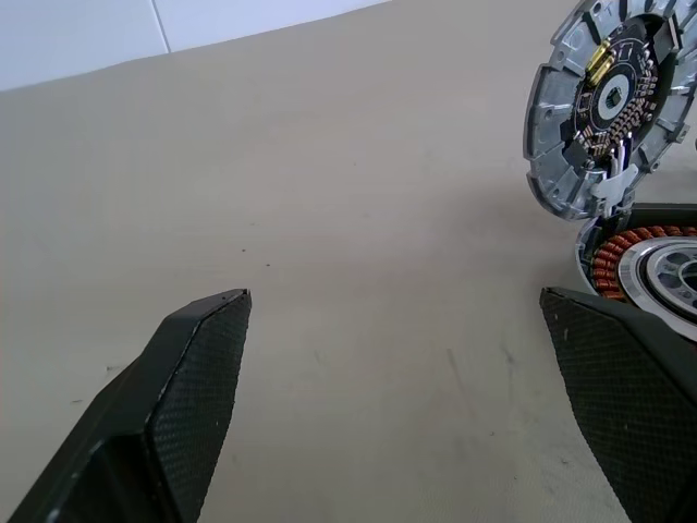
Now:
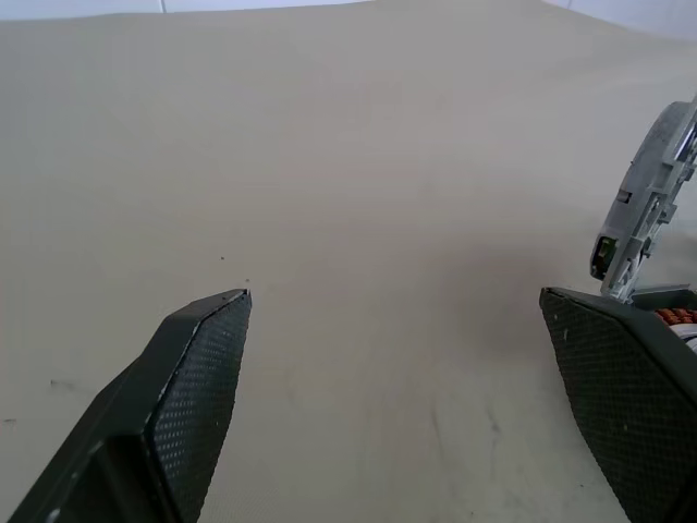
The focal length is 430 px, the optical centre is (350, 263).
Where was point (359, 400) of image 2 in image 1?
[379, 351]
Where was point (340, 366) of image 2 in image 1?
[358, 325]
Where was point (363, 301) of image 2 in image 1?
[375, 268]
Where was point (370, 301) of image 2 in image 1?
[382, 267]
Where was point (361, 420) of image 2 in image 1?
[382, 367]
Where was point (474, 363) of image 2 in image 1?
[484, 307]
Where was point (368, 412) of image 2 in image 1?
[388, 360]
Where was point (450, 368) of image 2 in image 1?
[462, 315]
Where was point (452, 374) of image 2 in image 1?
[464, 319]
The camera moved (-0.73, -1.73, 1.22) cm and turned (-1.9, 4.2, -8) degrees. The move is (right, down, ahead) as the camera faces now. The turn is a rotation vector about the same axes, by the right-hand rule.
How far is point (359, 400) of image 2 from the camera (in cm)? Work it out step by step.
Match in image 1: (379, 351)
Lens distortion: small
With the camera's turn undone = (379, 351) rotated by (1.9, -4.2, 8) degrees = (336, 337)
Disparity in y = 337 - 400 = -63 px
Pixels from centre = 337 - 263 = 74 px
Depth = (focal length * move down - pixels from centre * move ahead) / disparity = (430 * (-1.73) - 74 * 1.22) / (-63) = (-743.9 - 90.28) / (-63) = -834.18 / (-63) = 13.2 cm
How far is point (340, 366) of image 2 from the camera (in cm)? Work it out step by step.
Match in image 1: (358, 325)
Lens distortion: small
With the camera's turn undone = (358, 325) rotated by (1.9, -4.2, 8) degrees = (319, 309)
Disparity in y = 309 - 366 = -57 px
Pixels from centre = 309 - 263 = 46 px
Depth = (focal length * move down - pixels from centre * move ahead) / disparity = (430 * (-1.73) - 46 * 1.22) / (-57) = (-743.9 - 56.12) / (-57) = -800.02 / (-57) = 14.0 cm
